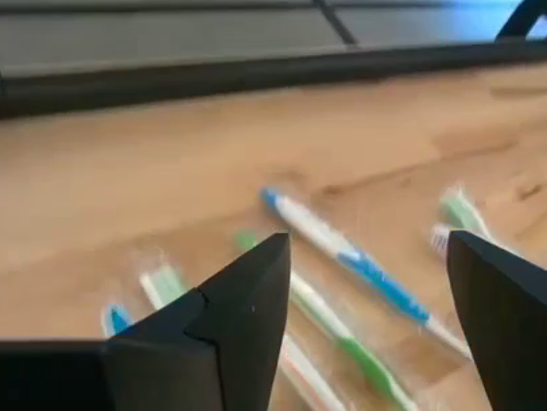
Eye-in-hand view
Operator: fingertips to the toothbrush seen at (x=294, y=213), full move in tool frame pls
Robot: Left 34 mm, down 57 mm, forward 140 mm
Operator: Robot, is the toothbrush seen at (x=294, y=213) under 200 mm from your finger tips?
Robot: Yes
